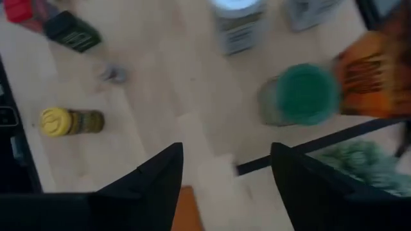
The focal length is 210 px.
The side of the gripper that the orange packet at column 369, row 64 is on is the right.
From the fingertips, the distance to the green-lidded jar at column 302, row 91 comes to 9.3 centimetres.
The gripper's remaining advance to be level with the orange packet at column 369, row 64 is 9.3 centimetres.
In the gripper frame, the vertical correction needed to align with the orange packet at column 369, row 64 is 3.5 centimetres up.
